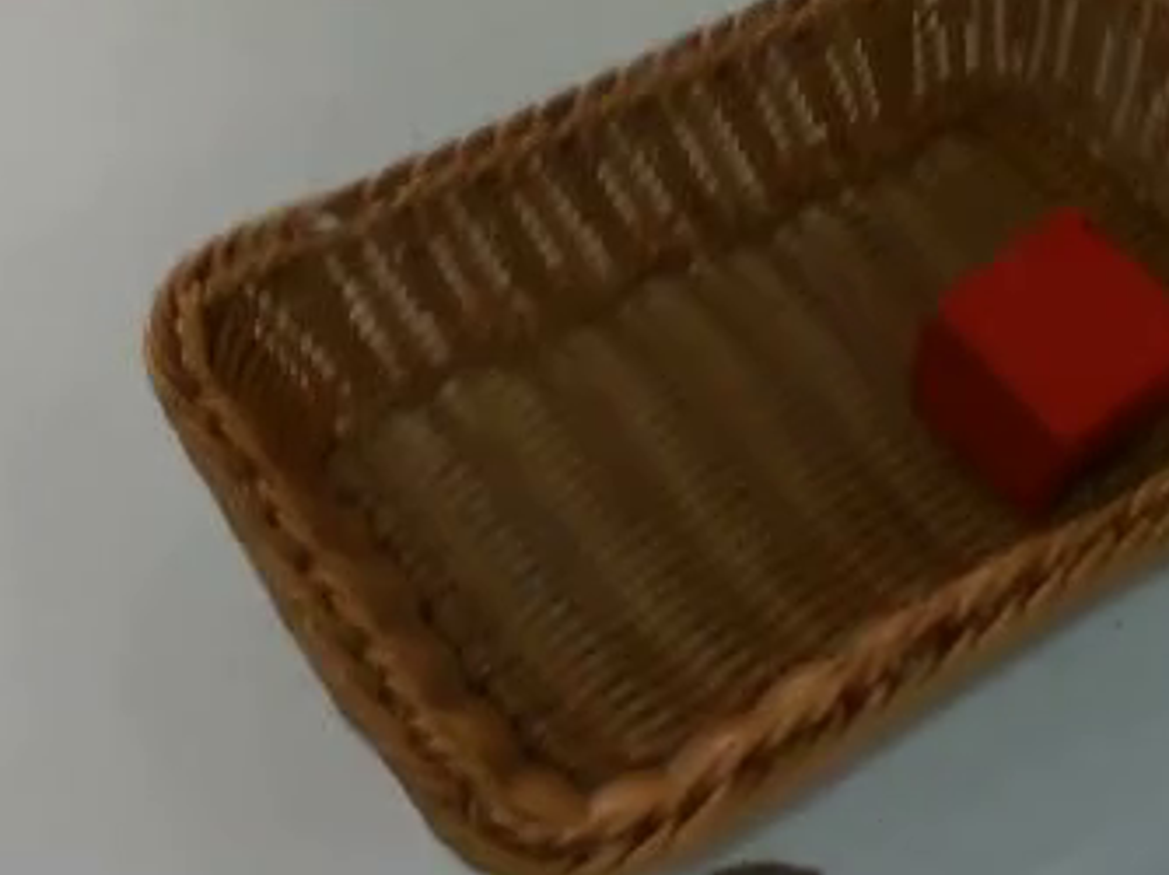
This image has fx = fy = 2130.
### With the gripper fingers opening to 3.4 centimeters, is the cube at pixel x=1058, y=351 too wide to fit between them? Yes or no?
yes

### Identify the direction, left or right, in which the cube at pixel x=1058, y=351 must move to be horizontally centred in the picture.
left

